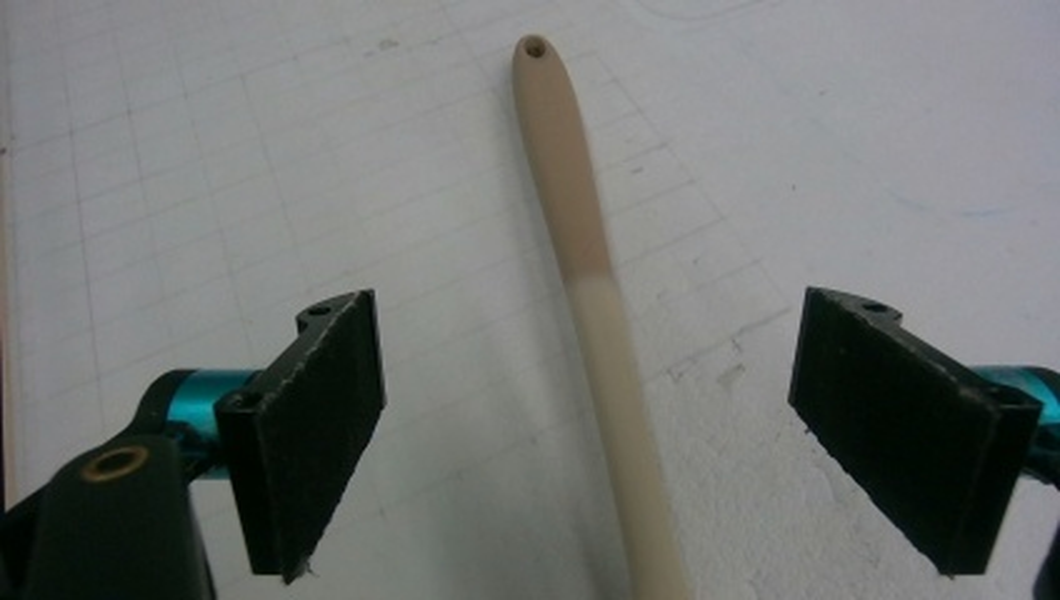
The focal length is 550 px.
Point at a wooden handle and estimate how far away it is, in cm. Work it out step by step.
Pixel: (546, 103)
Edges: (577, 324), (623, 313)
Size in the image = √((623 − 577)² + (324 − 313)²) = 47 px
Real size ≈ 1.6 cm
Distance from the camera = focal length × real size / size in the image = 550 × 1.6 / 47 = 18.7 cm
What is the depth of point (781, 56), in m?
0.230
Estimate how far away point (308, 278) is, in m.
0.188
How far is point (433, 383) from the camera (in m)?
0.170
